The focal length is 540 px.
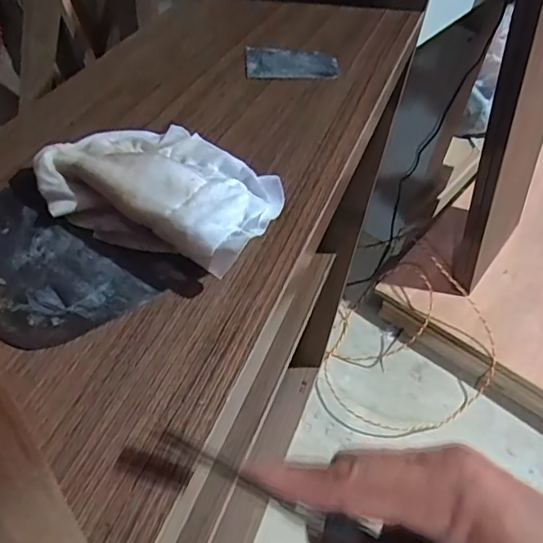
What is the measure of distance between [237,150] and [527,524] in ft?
1.005

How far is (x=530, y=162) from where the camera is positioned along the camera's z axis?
143.5 centimetres

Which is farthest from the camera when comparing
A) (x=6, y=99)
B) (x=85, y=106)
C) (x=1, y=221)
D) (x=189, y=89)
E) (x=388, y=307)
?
(x=388, y=307)

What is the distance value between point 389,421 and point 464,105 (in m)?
0.885

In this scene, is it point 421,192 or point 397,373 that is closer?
point 397,373

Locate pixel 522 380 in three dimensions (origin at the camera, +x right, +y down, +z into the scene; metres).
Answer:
(0.552, 0.240, 1.179)

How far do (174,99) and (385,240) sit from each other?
3.700 ft

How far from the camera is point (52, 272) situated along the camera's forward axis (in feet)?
1.020

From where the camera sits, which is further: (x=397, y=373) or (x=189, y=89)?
(x=397, y=373)

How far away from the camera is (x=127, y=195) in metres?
0.319

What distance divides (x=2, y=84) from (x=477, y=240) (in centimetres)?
122.7

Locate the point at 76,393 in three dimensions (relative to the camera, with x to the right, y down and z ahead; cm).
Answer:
(-9.6, 6.0, 26.3)

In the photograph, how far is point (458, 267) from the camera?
1.526 m

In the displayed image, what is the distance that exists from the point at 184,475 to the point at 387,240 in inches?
51.56

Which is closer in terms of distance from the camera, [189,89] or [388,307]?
[189,89]

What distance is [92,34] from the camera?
106.9cm

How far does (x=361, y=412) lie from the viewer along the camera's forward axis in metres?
1.159

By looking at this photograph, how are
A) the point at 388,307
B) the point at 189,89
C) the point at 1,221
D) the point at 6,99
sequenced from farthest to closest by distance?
the point at 388,307
the point at 6,99
the point at 189,89
the point at 1,221

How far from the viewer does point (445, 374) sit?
49.37 inches

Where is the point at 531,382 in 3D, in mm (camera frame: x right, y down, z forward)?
(567, 242, 1171)

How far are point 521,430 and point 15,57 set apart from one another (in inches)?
50.08

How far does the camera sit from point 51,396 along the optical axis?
0.855ft

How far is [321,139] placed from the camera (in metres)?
0.430
